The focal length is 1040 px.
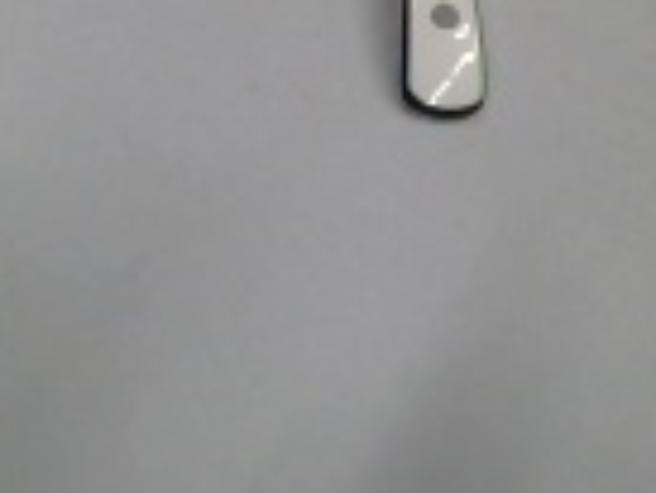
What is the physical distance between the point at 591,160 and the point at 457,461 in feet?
0.243

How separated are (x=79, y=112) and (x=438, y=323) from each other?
0.080 m

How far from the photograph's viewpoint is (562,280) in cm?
19.6

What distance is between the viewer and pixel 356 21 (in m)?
0.228

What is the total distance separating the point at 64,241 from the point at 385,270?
0.058 metres

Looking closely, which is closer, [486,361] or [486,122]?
[486,361]

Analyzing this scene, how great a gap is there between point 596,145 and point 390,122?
0.043m

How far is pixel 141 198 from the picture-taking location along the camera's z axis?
0.630 feet

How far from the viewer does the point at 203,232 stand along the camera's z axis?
0.190 meters

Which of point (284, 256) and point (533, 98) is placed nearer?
point (284, 256)

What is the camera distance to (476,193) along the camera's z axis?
0.672 ft

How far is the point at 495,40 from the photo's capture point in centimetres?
23.1

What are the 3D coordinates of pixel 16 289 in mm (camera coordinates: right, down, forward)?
(-53, 7, 177)

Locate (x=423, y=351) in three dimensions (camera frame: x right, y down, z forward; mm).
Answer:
(16, 17, 183)

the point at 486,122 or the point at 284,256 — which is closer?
the point at 284,256

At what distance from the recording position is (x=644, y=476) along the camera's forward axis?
0.176 meters

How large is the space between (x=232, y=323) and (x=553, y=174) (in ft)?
0.241

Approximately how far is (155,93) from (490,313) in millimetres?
79

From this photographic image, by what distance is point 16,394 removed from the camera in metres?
0.167

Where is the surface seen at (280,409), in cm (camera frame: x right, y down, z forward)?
(-0.8, 2.6, 17.2)

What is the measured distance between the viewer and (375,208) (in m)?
0.199
